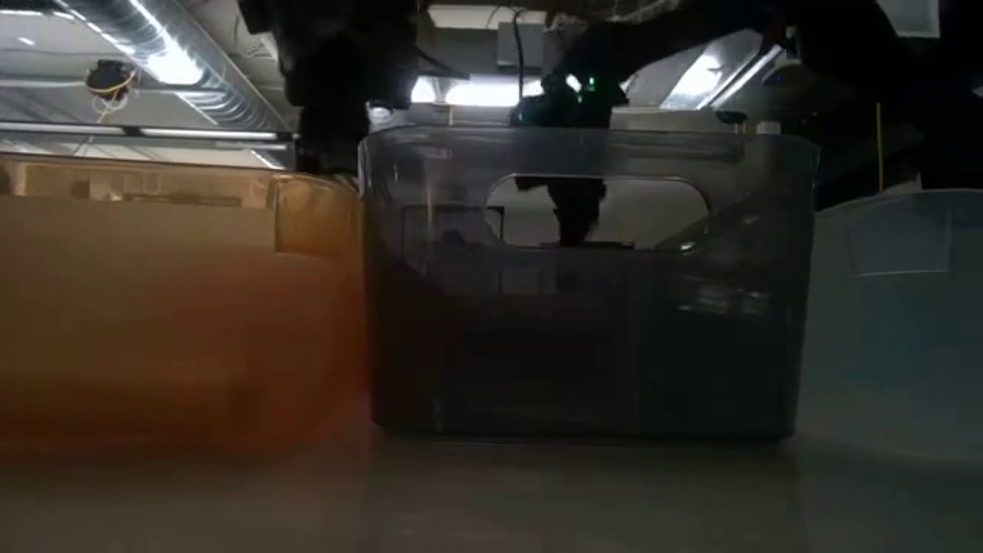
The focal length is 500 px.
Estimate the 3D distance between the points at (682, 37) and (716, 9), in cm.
4.1
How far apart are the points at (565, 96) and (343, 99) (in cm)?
35.8
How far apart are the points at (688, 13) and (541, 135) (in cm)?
21.2
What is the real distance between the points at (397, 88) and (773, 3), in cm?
37.8
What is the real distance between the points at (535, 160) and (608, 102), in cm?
12.3
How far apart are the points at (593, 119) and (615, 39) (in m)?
0.094
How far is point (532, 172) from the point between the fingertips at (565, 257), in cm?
11.1
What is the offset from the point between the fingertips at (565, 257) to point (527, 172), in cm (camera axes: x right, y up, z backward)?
-4.6, 10.3, -0.2
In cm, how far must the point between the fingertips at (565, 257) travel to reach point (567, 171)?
11.9
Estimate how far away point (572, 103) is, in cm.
61.9
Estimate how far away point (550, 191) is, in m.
0.573
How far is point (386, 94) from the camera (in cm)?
45.9
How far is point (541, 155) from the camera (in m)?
0.599
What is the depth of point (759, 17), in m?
0.531
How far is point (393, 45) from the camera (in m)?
0.440
